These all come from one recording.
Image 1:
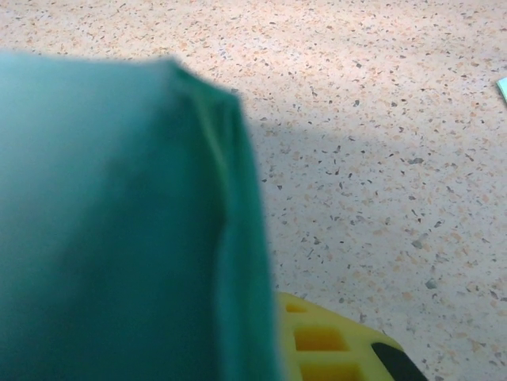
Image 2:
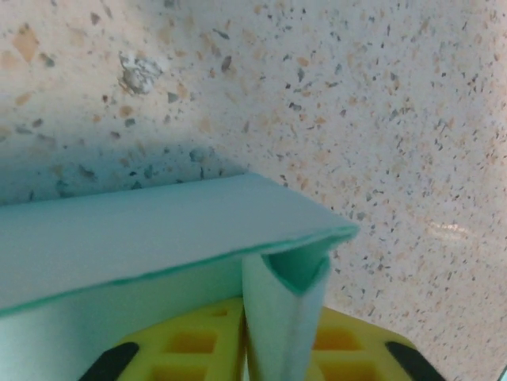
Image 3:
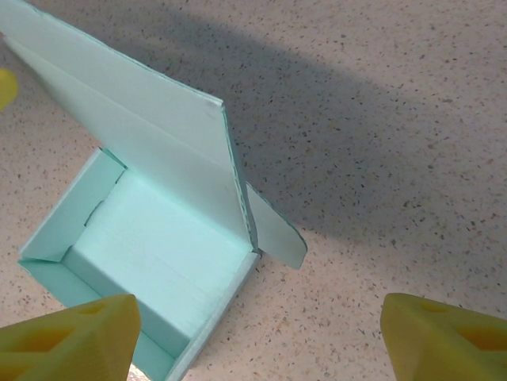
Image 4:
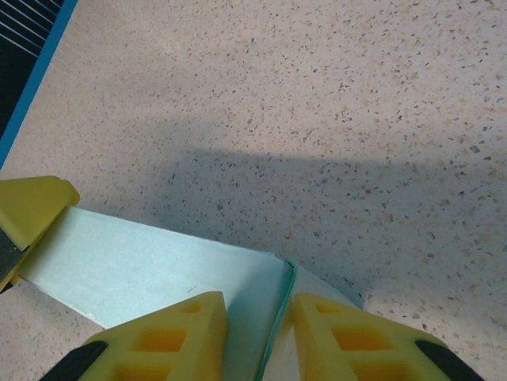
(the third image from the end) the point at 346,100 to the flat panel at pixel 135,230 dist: 7.0 centimeters
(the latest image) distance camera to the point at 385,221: 17.7 centimeters
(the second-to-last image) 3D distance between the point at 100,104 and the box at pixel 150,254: 14.3 centimeters
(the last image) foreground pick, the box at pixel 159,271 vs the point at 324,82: the box at pixel 159,271
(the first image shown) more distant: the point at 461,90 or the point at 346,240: the point at 461,90
